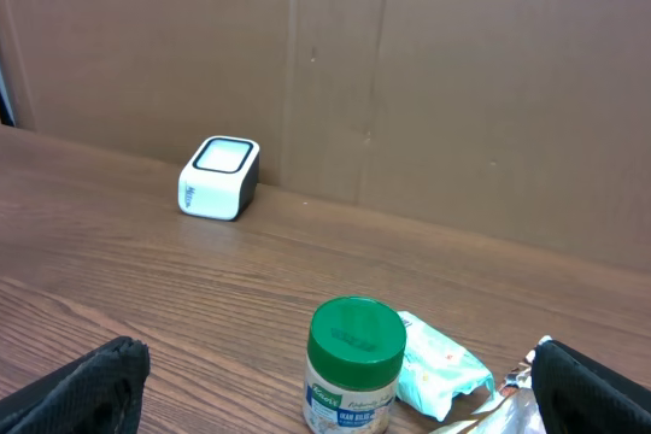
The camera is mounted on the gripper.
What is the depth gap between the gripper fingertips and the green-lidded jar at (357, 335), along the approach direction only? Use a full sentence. The fingertips would draw even with the green-lidded jar at (357, 335) after a forward move of 0.124m.
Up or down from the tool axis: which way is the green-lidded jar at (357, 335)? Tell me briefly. Move down.
